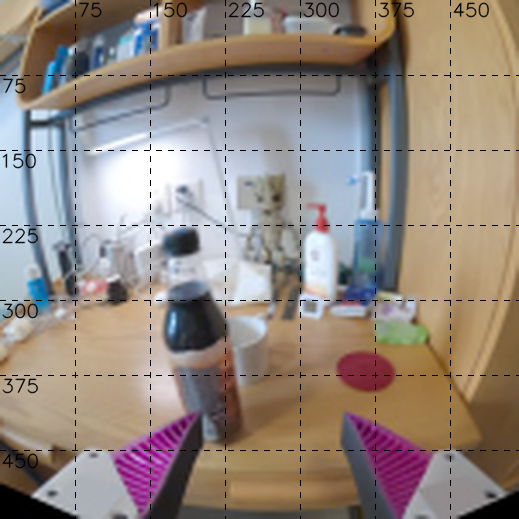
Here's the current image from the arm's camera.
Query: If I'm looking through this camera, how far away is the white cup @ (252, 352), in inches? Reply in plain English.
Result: That's 16.7 in.
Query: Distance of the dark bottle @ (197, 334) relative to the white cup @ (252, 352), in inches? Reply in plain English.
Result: 7.0 in or so.
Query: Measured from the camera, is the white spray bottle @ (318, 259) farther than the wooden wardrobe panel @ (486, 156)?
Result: yes
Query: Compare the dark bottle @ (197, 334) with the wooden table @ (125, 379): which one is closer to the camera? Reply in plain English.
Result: The dark bottle is closer.
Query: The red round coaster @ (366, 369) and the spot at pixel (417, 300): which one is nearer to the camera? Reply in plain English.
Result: It looks like the red round coaster @ (366, 369) is nearer.
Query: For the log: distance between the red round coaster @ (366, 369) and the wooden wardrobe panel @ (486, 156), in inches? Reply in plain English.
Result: Somewhere around 14.8 in.
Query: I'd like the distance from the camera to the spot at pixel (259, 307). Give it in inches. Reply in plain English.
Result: 25.7 in, roughly.
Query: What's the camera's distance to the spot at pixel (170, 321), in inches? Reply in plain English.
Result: That's 10.6 in.
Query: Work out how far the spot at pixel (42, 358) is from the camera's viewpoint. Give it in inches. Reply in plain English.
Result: I'd estimate 20.2 in.
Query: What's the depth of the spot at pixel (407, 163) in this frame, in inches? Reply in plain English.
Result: Looks like 21.2 in.
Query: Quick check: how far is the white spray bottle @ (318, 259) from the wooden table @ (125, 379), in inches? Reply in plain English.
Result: Around 17.1 in, point to point.
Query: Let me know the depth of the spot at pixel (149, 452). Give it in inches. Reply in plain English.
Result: 3.7 in from the camera.
